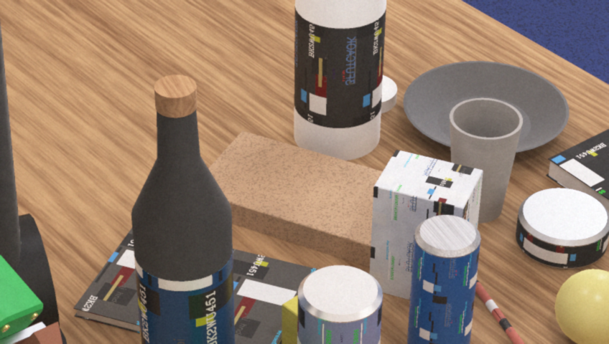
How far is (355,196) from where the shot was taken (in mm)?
1425

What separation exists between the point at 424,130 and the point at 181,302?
1.484 ft

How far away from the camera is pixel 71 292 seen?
1.351 metres

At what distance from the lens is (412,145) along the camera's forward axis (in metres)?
1.538

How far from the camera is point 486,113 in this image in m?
1.424

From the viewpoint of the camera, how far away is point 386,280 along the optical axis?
1344 millimetres

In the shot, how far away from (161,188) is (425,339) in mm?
280

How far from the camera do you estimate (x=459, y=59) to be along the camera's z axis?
1669 millimetres

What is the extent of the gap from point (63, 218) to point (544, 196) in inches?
17.90

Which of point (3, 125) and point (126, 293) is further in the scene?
point (126, 293)

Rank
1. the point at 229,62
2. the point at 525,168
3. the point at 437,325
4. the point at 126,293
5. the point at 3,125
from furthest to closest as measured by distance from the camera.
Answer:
the point at 229,62 > the point at 525,168 > the point at 126,293 > the point at 437,325 > the point at 3,125

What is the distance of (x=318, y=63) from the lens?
145.1 centimetres

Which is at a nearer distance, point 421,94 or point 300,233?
point 300,233

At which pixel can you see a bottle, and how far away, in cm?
(182, 233), 111.3 cm

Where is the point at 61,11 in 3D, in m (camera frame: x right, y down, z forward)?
(-0.280, -0.185, 1.743)

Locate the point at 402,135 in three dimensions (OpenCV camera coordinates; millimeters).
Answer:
(101, -37, 1551)

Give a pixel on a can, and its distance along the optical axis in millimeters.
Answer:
[562, 228], 1375 millimeters

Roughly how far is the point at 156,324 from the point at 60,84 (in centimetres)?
52.0

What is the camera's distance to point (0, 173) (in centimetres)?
107.0
